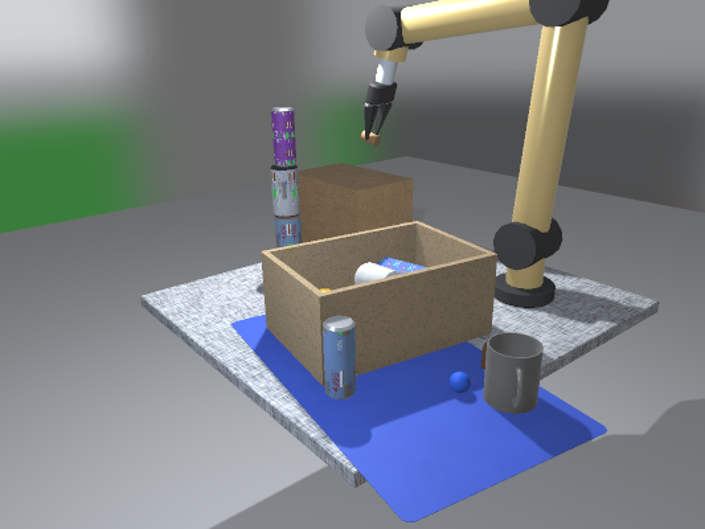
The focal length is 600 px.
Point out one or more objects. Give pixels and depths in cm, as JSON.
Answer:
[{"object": "mug", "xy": [512, 372], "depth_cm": 93.2}, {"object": "can", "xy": [339, 356], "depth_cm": 96.5}]

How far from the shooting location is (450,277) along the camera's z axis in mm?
1109

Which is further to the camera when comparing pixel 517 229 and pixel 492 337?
pixel 517 229

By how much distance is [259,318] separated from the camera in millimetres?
1294

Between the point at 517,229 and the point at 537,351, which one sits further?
the point at 517,229

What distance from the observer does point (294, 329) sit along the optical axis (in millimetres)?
1109

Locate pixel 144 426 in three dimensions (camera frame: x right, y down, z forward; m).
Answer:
(-0.808, 0.632, 2.306)

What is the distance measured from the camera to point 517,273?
133.0 cm

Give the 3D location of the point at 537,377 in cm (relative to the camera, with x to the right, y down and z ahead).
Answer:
(29.1, 17.8, 95.0)

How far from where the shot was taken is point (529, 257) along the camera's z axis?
50.31 inches

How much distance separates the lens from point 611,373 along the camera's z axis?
262.9cm

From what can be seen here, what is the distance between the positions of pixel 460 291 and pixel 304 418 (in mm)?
386

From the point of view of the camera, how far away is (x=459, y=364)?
3.615ft

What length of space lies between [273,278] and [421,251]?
1.210ft

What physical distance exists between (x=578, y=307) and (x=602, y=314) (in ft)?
0.168

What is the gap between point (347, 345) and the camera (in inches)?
37.87

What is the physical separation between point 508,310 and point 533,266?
0.359ft
